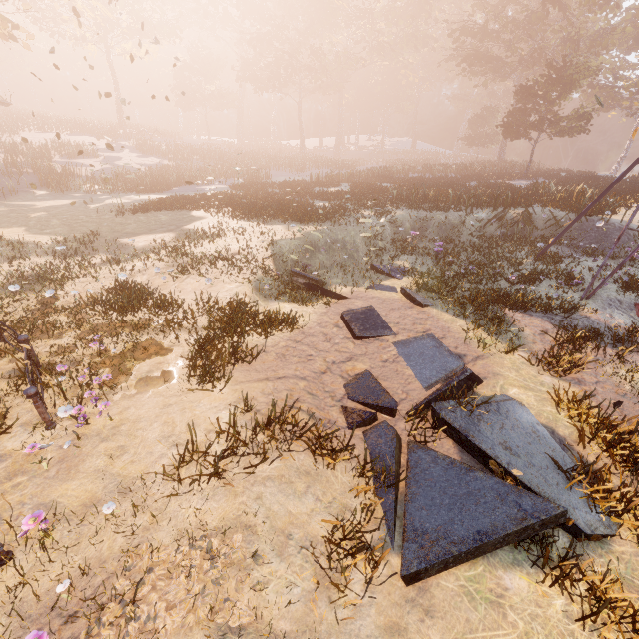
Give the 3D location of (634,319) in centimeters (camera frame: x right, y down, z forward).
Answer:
(850, 1, 862)

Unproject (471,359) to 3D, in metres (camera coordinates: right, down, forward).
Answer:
(3.28, 0.87, 6.88)

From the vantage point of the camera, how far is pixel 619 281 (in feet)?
35.0

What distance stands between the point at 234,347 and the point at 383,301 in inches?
188

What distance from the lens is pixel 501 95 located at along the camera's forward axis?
188ft

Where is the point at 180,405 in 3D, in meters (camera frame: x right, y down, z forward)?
(-2.33, 1.44, 5.34)

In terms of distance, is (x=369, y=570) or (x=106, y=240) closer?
(x=369, y=570)

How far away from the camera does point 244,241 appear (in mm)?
12312

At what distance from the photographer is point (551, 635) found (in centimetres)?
302

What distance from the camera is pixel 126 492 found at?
3994mm

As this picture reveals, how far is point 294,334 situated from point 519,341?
5313 mm

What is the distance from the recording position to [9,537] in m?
3.55

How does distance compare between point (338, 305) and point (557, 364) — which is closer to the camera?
point (557, 364)

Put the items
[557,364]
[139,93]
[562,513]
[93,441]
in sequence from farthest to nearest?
1. [139,93]
2. [557,364]
3. [93,441]
4. [562,513]

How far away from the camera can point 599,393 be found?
595 cm

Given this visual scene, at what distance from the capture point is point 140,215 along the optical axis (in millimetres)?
16969

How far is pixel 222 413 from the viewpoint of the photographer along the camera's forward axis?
5.17m

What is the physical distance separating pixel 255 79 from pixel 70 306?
47427 mm

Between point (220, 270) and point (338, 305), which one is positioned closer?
point (338, 305)

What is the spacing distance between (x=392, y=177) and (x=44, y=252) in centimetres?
2738

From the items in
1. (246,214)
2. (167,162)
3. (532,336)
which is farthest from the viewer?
(167,162)

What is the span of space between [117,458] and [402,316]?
22.7ft

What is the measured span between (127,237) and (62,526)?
44.3 feet
